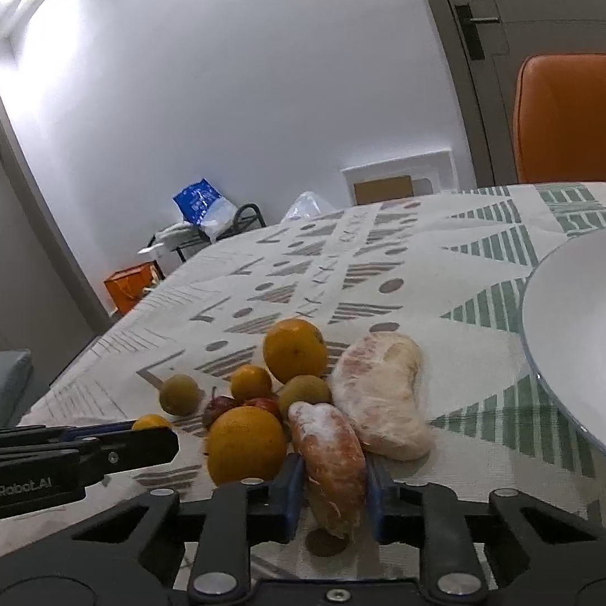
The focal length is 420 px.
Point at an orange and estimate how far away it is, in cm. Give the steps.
Pixel: (293, 342)
Endpoints: (264, 355), (324, 343)
Apparent size = sqrt((324 - 264)**2 + (355 - 343)**2) = 61 px
Real size ~ 3.5 cm
Distance = focal length * real size / apparent size = 420 * 3.5 / 61 = 24.1 cm
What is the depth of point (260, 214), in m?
1.87
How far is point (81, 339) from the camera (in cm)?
246.8
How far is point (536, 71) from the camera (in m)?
0.48
